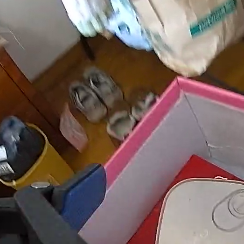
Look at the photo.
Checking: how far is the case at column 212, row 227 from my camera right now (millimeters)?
223 mm
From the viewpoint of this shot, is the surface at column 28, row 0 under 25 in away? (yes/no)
no
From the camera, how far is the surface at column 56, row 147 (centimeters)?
130.7 cm
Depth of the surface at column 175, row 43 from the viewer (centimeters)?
103.0 cm
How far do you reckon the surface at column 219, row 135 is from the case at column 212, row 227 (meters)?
0.071 m
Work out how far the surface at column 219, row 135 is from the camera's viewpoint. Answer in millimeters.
256 mm
